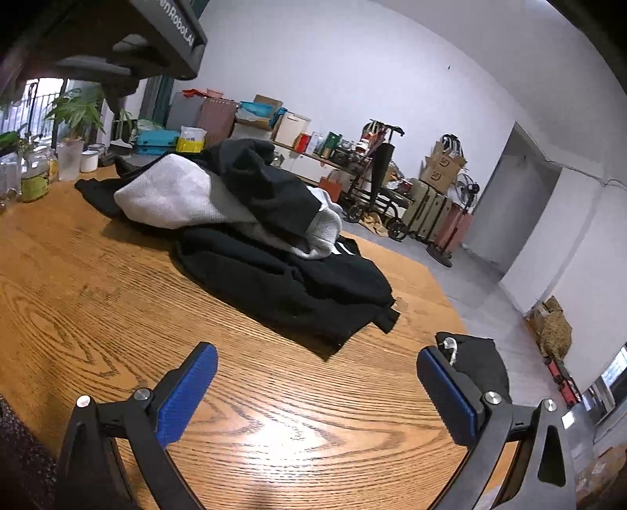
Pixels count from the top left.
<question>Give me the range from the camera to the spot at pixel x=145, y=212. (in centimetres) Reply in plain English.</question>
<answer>From the lens, the spot at pixel x=145, y=212 is about 28.9 cm away.</answer>
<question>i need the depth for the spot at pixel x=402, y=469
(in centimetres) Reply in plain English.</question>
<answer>In camera coordinates, the spot at pixel x=402, y=469 has a depth of 19.1 cm.</answer>
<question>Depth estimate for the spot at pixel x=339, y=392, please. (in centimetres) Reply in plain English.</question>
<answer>In camera coordinates, the spot at pixel x=339, y=392 has a depth of 25.9 cm.</answer>
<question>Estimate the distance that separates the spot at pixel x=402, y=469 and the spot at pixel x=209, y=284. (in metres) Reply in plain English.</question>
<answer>A string stretched from the spot at pixel x=402, y=469 to the spot at pixel x=209, y=284 would measure 0.340 m.</answer>
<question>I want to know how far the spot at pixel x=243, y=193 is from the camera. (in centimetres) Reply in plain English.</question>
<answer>Measured from the camera, the spot at pixel x=243, y=193 is 33.6 cm away.</answer>
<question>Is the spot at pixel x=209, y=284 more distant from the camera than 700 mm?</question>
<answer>No.</answer>
